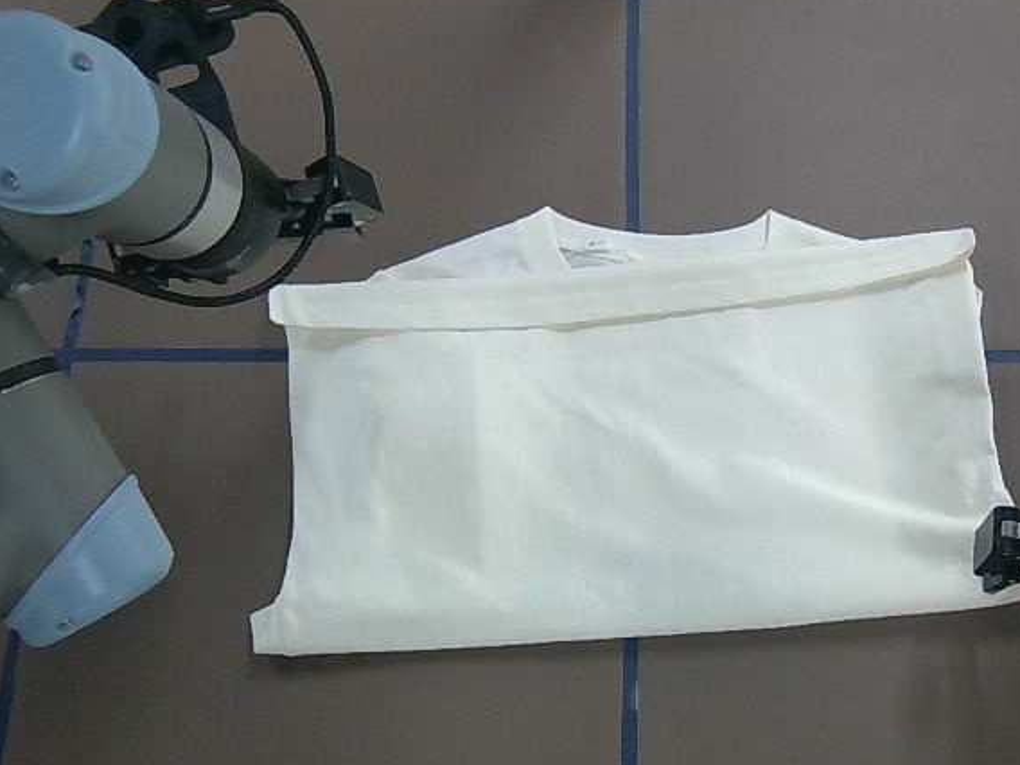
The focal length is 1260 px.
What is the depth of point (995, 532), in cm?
71.7
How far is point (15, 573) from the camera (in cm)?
53.8
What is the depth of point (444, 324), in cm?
88.8
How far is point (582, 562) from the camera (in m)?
0.826
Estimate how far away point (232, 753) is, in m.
0.796
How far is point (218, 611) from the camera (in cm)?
82.8
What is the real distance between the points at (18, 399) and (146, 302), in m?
0.398
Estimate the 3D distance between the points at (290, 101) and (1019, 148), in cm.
56.7
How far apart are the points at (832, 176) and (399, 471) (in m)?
0.395
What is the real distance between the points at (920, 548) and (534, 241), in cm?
36.0
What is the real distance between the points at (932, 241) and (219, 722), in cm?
59.1
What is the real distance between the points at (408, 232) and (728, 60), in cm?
28.7
